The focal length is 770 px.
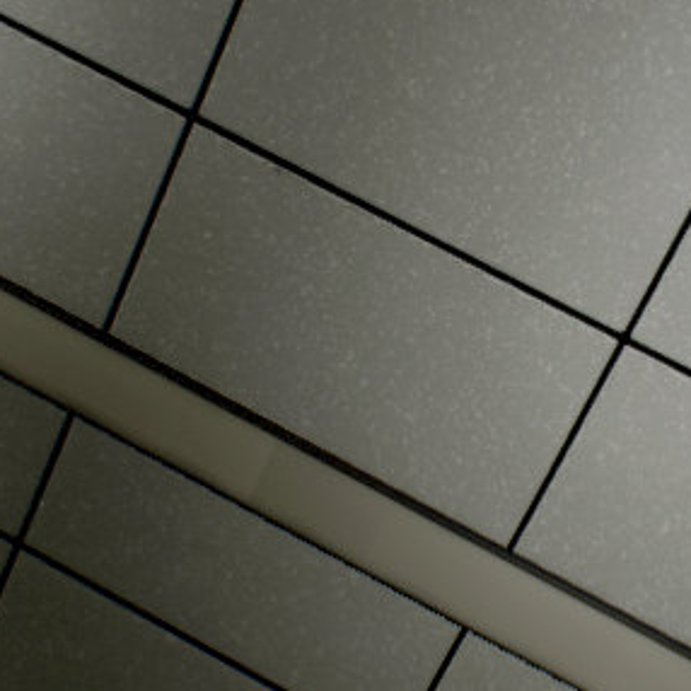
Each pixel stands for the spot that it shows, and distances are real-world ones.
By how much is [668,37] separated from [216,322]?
39.9 inches

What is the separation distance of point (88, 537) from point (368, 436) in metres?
0.67

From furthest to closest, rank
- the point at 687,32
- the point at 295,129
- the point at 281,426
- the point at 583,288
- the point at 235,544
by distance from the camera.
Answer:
the point at 235,544 > the point at 281,426 > the point at 295,129 > the point at 583,288 > the point at 687,32

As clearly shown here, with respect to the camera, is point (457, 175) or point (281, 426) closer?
point (457, 175)

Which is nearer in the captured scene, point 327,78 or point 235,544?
point 327,78

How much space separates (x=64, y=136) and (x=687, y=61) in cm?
120

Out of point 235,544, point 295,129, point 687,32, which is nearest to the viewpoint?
point 687,32

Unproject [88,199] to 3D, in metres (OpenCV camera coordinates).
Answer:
(-0.49, -0.30, 1.65)

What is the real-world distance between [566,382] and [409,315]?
324 mm

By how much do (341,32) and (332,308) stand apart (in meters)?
0.52

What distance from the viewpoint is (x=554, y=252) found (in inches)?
53.6

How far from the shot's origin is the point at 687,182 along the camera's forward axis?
49.3 inches

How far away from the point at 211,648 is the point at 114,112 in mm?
1121

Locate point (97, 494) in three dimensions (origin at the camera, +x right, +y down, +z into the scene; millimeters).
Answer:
(-489, 292, 1808)

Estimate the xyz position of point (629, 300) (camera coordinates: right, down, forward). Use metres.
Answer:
(0.52, -0.08, 1.34)

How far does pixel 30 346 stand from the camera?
170cm

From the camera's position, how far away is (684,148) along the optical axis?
1239 millimetres

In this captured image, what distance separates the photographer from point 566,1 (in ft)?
4.09

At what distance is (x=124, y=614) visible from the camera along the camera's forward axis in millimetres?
1860

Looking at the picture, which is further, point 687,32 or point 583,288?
point 583,288

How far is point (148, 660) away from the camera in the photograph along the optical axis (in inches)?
73.6

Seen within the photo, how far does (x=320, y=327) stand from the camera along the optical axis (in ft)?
5.09

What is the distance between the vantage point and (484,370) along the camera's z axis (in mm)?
1463
